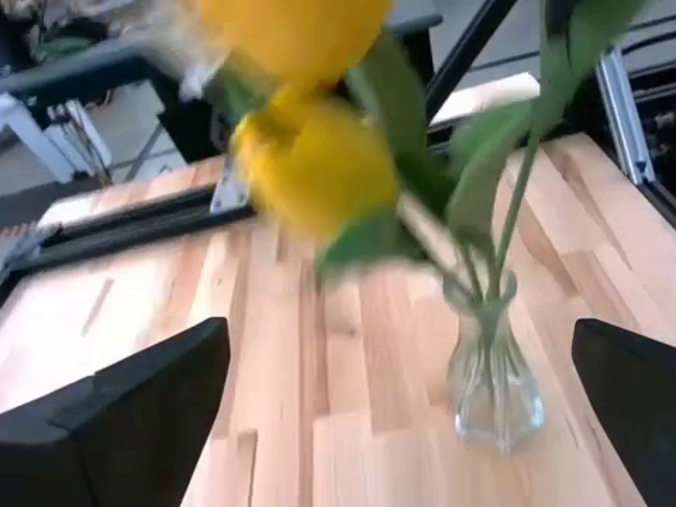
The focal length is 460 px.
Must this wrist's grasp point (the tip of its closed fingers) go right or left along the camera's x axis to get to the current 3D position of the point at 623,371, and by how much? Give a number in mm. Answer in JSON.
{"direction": "right", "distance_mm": 40}

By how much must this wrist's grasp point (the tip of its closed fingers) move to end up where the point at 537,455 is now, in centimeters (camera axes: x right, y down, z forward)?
(10.8, 10.5, 16.5)

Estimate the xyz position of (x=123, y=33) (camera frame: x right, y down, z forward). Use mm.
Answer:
(-384, -396, 838)

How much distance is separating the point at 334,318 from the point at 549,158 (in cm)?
29.3

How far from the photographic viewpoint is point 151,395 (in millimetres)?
75

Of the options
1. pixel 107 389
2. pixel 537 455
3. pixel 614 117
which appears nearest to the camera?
pixel 107 389

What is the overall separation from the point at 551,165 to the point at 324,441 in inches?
14.18

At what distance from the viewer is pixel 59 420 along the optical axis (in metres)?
0.062

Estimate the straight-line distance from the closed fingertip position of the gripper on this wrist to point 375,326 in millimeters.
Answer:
281

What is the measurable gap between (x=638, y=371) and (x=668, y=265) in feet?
1.092

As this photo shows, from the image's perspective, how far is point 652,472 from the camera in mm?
79

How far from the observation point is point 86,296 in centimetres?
54.0

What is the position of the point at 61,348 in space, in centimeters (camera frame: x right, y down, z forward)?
(-28.6, 9.9, 48.4)

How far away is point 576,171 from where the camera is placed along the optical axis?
455 mm

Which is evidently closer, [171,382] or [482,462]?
[171,382]

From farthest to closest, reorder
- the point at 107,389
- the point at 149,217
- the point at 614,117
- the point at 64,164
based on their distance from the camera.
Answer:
the point at 64,164
the point at 149,217
the point at 614,117
the point at 107,389

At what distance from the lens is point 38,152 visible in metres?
2.889

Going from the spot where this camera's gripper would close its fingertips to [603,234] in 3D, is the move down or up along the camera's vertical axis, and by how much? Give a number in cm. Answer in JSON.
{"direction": "up", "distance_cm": 3.7}

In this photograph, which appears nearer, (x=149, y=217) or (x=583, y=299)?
(x=583, y=299)

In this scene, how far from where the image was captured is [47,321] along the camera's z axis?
1.721ft

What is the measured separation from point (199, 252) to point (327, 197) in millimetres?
440

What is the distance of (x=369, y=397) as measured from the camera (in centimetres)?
33.8

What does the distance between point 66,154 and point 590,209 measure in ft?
10.510

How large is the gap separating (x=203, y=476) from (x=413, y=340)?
18.5cm

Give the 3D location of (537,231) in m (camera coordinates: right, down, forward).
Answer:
(0.183, -0.020, 0.409)

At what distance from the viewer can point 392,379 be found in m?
0.344

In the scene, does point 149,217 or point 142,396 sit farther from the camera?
point 149,217
